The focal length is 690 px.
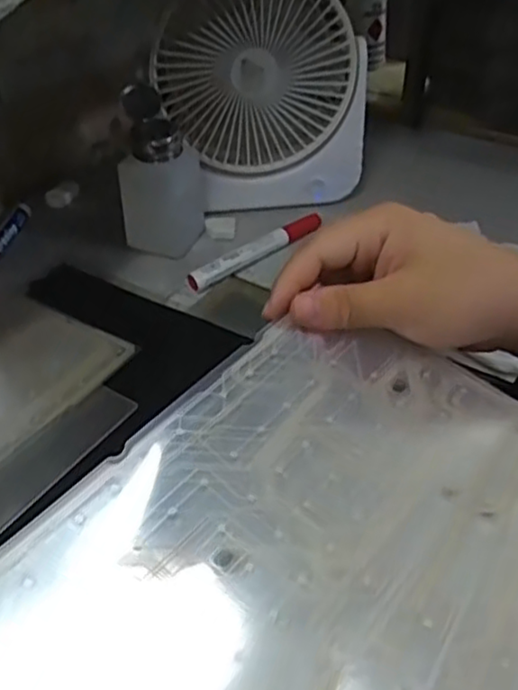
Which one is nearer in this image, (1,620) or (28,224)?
(1,620)

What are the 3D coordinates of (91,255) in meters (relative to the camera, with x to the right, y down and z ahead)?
(-0.143, -0.077, 0.587)

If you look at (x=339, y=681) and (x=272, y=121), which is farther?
(x=272, y=121)

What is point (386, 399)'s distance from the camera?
13.54 inches

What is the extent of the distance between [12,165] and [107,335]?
0.967 feet

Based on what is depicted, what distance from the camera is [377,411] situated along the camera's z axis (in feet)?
1.110

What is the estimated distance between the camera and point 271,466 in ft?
1.014

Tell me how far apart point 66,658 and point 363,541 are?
123 millimetres

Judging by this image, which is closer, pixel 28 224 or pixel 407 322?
pixel 407 322

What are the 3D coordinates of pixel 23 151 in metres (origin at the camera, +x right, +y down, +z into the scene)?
(-0.236, -0.194, 0.685)

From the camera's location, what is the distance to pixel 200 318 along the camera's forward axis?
52.3 centimetres

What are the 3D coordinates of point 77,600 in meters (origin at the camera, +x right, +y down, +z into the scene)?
(-0.067, 0.095, 0.258)

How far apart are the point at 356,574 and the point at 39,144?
57.2cm

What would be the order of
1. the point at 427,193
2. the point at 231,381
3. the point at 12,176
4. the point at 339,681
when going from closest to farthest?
the point at 339,681, the point at 231,381, the point at 12,176, the point at 427,193

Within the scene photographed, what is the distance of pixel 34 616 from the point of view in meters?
0.251

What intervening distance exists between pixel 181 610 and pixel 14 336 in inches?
11.59

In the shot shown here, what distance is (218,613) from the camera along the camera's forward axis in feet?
0.852

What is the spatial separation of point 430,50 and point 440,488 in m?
0.713

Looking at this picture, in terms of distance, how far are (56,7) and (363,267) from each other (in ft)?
0.641

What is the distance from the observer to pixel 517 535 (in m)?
0.295

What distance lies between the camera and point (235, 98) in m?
0.581

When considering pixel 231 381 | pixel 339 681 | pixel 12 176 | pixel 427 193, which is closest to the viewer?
pixel 339 681

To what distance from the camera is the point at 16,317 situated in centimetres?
50.8
